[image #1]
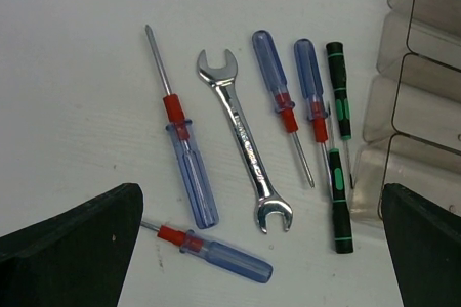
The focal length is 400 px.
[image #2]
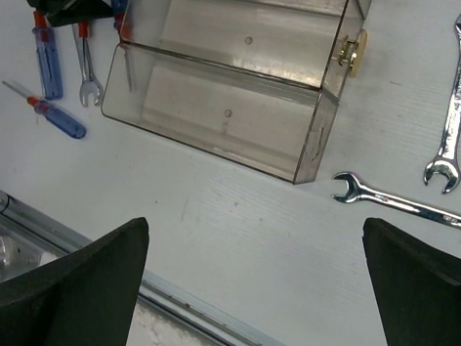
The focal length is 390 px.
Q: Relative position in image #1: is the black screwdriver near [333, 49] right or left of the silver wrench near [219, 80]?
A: Right
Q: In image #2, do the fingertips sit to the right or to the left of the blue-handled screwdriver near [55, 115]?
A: Right
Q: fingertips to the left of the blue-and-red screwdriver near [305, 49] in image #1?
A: Yep
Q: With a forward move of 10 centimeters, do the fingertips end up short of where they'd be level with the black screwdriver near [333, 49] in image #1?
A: Yep
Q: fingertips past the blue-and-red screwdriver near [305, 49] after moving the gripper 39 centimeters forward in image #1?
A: Yep
